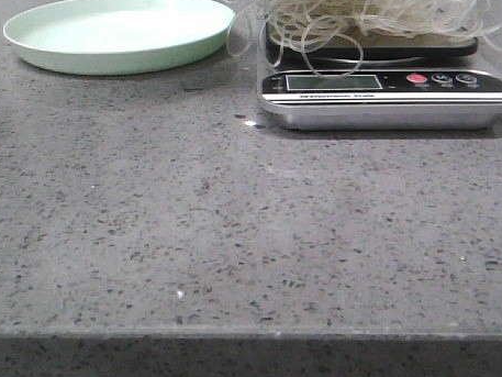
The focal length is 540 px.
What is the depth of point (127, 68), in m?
0.375
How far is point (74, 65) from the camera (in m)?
0.372
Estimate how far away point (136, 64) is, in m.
0.375
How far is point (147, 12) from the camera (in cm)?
53.1
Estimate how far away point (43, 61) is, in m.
0.379
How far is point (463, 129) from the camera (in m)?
0.301
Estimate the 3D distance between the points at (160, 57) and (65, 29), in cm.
16.5
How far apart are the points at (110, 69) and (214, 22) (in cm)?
14.6
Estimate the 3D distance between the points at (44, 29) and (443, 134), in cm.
35.8
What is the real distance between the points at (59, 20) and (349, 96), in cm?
31.9
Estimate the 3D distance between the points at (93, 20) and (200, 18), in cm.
10.3
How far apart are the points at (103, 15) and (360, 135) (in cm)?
32.4
